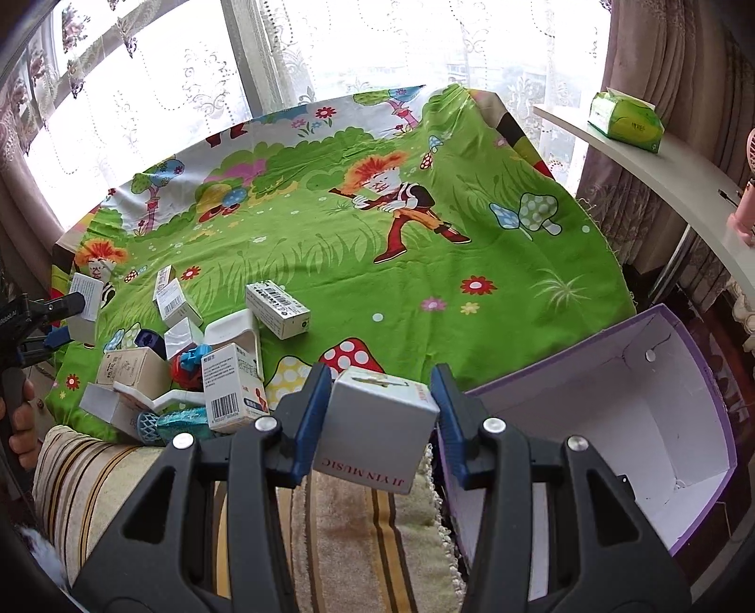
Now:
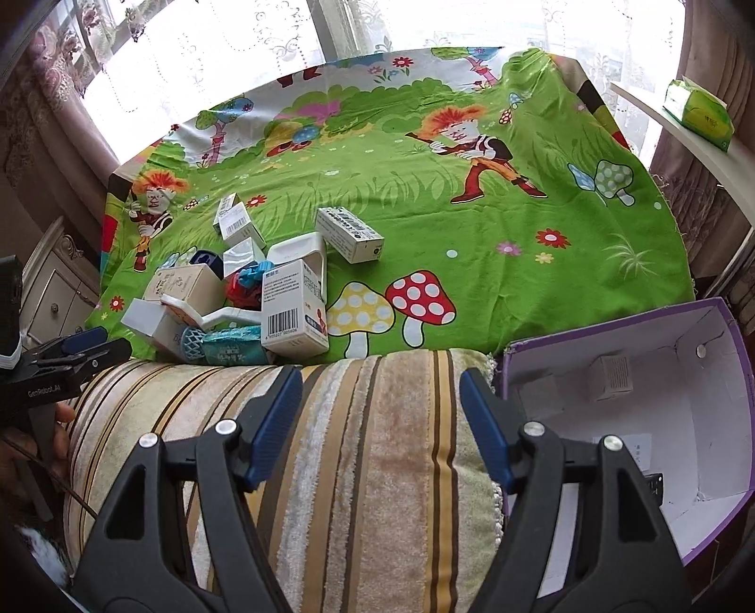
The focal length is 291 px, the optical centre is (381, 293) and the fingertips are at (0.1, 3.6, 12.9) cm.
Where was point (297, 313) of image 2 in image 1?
[236, 397]
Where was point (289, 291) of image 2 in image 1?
[226, 376]
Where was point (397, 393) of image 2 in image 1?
[334, 471]
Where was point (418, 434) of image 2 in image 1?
[357, 504]
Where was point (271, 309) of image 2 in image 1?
[213, 394]
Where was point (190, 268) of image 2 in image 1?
[136, 351]
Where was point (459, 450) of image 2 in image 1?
[399, 512]
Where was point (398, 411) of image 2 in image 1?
[337, 486]
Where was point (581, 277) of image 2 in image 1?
[509, 320]
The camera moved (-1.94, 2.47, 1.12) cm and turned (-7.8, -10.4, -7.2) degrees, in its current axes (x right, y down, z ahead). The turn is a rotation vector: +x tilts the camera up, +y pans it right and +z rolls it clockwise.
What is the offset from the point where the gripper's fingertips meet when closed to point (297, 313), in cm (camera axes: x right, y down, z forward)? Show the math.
In image 1: (236, 397)
Lens distortion: too large to triangulate
Estimated depth ≈ 20.4 cm
Right of the camera ≈ -6.1 cm
Down from the camera ≈ 1.4 cm
From the fingertips = (right, down, depth) - fingertips = (-6.1, 1.4, 20.4) - (0.1, 3.6, 12.9) = (-6.2, -2.2, 7.5) cm
Is that point where the fingertips would close? no
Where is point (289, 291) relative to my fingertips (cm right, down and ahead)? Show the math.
In image 1: (226, 376)
Lens distortion: too large to triangulate
Estimated depth ≈ 21.5 cm
Right of the camera ≈ -7.1 cm
Down from the camera ≈ -0.1 cm
From the fingertips = (right, down, depth) - fingertips = (-7.1, -0.1, 21.5) - (0.1, 3.6, 12.9) = (-7.2, -3.7, 8.6) cm
Is that point where the fingertips would close? no
